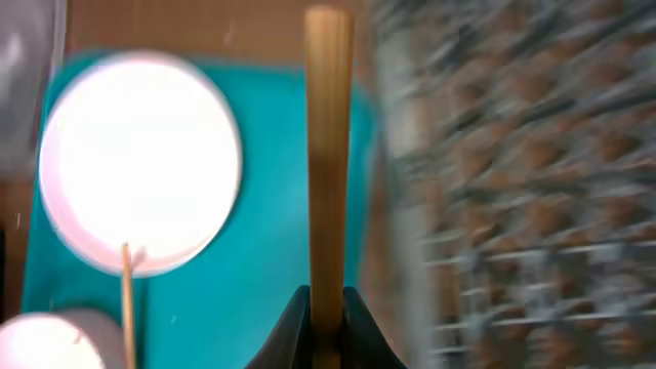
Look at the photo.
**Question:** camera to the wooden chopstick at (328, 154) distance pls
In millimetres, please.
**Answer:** 62 millimetres.

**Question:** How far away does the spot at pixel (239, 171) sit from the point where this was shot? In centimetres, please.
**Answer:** 27.9 centimetres.

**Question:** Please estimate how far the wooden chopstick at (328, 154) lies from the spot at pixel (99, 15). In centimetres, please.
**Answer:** 36.8 centimetres.

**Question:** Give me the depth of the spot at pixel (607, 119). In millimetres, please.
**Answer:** 259 millimetres.

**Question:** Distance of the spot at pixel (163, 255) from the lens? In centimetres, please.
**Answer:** 29.9 centimetres.

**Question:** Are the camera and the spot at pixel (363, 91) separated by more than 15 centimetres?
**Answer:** Yep.

